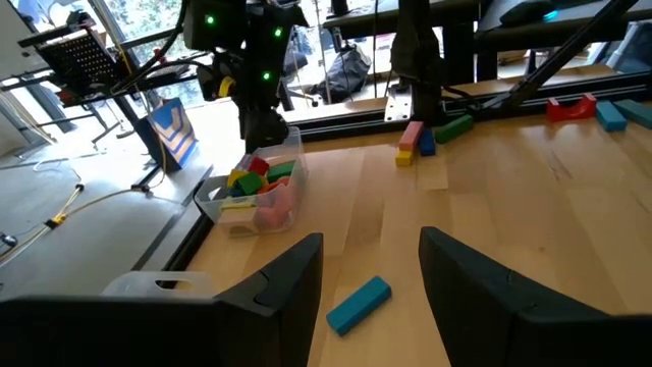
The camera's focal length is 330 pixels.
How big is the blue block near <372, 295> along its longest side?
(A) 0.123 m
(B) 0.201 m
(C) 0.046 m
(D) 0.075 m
(D) 0.075 m
